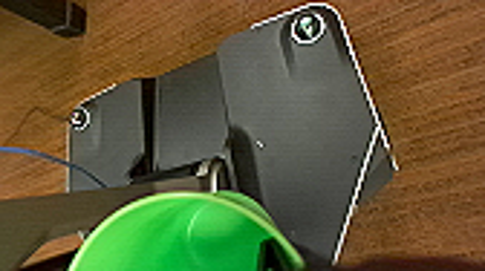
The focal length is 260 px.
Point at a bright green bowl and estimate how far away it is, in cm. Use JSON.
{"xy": [189, 232], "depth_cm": 17.5}
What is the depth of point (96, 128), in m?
0.600
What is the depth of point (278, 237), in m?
0.123
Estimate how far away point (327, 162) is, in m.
0.388
